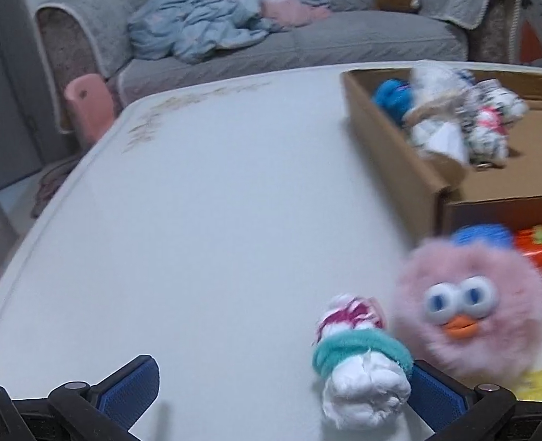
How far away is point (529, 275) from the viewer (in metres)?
0.130

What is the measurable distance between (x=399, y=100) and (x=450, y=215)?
158 millimetres

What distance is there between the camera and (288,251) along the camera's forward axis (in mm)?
234

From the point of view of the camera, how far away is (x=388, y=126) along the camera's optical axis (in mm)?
237

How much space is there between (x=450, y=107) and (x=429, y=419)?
20.6 cm

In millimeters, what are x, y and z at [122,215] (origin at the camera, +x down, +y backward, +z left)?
(-6, -301, 119)

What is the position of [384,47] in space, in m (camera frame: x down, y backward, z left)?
(-0.568, -1.139, -0.354)

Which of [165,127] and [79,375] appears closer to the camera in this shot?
[79,375]

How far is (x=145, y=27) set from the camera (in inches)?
49.93

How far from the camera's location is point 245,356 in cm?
17.7

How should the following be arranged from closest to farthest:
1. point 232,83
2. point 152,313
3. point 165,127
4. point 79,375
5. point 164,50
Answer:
point 79,375 < point 152,313 < point 165,127 < point 232,83 < point 164,50

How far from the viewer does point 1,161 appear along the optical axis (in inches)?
68.44

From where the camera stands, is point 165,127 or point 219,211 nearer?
point 219,211

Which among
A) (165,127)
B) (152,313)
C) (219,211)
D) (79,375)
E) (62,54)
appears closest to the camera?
(79,375)

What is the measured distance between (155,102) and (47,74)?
2.883 feet

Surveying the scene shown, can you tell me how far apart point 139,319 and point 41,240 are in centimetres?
15.7

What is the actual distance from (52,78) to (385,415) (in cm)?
138.6

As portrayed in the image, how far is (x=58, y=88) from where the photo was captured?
114.3 centimetres

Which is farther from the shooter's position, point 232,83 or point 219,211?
point 232,83

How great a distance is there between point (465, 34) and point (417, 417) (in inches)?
53.78

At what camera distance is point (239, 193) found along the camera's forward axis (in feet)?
0.970

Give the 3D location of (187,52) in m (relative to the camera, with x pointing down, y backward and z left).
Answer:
(-0.544, -1.158, 0.268)

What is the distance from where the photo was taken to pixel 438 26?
45.67 inches
